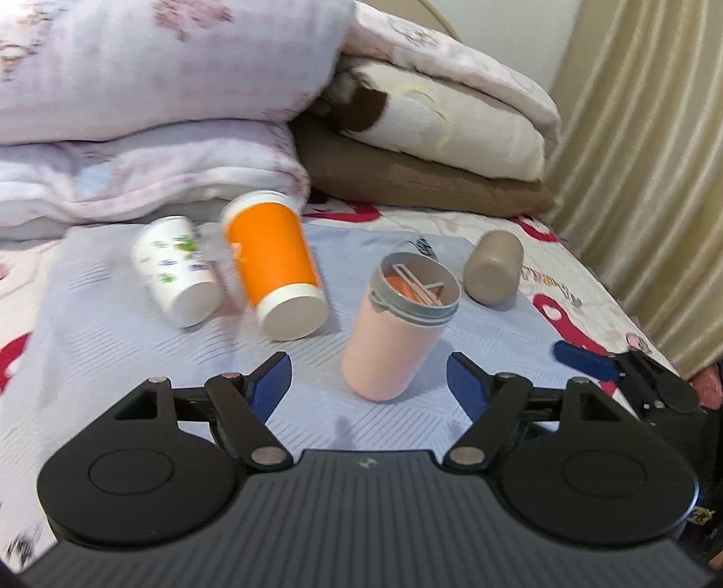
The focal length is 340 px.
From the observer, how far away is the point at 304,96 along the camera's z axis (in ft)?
1.220

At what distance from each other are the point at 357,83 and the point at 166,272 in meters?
0.406

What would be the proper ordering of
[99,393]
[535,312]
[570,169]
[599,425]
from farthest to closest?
[570,169] → [535,312] → [99,393] → [599,425]

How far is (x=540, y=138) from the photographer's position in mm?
656

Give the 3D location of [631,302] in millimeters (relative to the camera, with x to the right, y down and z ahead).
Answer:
(788, 72, 764)

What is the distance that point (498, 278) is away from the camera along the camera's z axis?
1.289ft

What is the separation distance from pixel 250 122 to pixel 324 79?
0.108 m

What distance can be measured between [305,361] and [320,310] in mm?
46

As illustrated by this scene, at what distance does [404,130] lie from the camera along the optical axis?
0.513 metres

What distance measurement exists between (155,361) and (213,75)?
284 mm

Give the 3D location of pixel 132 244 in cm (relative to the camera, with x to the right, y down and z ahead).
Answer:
(-25.9, -3.7, 30.8)

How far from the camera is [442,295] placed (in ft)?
0.717

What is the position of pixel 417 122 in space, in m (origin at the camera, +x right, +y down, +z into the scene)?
(0.086, -0.256, 0.508)

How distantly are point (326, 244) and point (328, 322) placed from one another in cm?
13.4

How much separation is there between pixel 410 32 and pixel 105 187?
0.511 meters

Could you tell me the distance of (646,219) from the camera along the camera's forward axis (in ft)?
2.471

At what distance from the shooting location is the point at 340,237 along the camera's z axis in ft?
1.455

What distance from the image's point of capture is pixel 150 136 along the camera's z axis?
1.006 feet

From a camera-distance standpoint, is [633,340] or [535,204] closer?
[633,340]

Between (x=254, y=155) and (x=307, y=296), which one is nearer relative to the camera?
(x=307, y=296)

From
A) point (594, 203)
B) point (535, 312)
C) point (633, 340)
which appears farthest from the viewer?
point (594, 203)

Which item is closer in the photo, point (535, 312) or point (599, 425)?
point (599, 425)

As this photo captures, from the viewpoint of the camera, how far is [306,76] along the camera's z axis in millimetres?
340
